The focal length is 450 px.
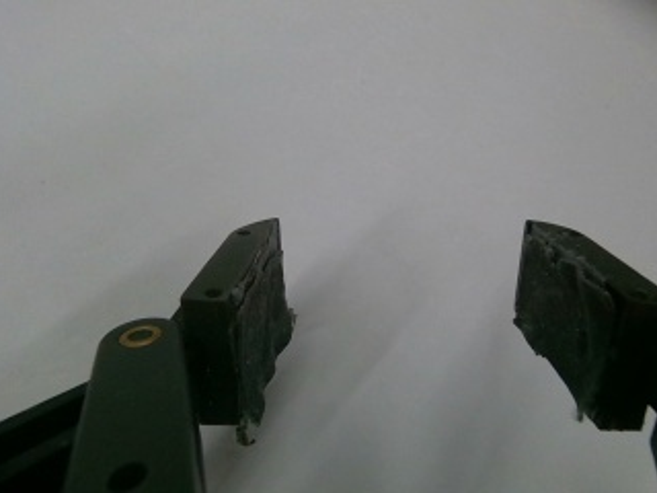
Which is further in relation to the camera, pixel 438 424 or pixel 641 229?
pixel 641 229

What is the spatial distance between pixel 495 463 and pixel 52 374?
0.376 feet

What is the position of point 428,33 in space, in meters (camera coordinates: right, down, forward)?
(0.043, -0.091, 0.189)

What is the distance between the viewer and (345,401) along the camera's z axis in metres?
0.118

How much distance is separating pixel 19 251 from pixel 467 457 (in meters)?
0.130

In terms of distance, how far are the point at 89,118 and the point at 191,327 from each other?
0.342 feet

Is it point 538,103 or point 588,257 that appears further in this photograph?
point 538,103

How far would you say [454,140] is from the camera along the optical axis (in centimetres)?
16.5

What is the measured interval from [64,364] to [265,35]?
0.130 meters

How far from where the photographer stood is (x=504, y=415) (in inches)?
4.86

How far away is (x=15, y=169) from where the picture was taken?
0.428 ft

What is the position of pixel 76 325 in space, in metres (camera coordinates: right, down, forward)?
(-0.063, 0.020, 0.116)

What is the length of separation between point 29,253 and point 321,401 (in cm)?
8.6

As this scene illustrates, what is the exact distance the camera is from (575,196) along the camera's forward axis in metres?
0.164

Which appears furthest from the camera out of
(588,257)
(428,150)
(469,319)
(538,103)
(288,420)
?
(538,103)

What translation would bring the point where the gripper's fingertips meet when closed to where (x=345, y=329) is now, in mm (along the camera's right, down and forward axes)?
(-12, 22, 16)

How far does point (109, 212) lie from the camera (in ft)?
0.426

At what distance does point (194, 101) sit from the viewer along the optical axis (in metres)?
0.151

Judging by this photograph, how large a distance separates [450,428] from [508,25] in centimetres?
18.1

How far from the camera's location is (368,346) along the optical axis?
0.413 ft

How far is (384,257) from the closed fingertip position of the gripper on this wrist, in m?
0.028

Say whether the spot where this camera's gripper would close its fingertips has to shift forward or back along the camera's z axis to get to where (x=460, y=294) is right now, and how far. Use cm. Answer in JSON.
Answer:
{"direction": "forward", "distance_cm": 2.7}

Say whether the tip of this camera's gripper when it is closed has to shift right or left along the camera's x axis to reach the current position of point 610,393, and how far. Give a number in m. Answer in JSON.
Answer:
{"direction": "right", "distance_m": 0.030}

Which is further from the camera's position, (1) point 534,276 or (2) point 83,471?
(1) point 534,276

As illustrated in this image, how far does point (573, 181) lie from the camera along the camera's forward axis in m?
0.167

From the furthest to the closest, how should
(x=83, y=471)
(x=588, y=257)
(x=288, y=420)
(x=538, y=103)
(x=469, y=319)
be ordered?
(x=538, y=103), (x=469, y=319), (x=288, y=420), (x=588, y=257), (x=83, y=471)

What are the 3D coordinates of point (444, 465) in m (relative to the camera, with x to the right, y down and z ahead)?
(0.031, 0.058, 0.115)
